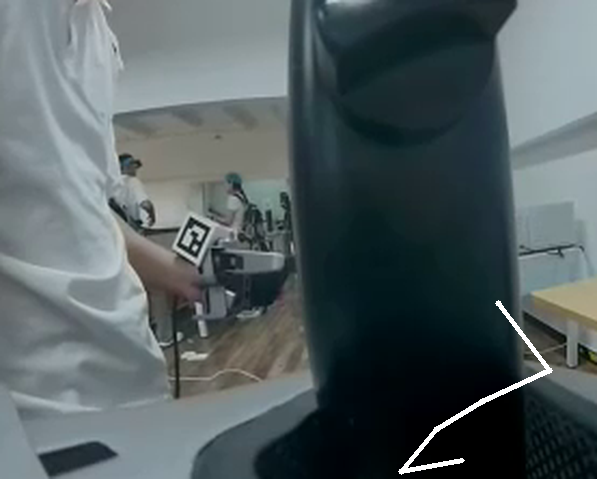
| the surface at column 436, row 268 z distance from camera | 6.4cm. |
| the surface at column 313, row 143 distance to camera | 7.9cm. |
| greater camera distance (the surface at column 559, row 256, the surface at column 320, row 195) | The surface at column 559, row 256. |
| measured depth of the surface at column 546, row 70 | 140.2cm. |
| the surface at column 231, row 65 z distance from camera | 277.8cm. |
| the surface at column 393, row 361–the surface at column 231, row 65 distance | 316.9cm. |
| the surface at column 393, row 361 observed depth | 7.0cm. |
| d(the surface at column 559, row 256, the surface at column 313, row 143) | 167.8cm. |
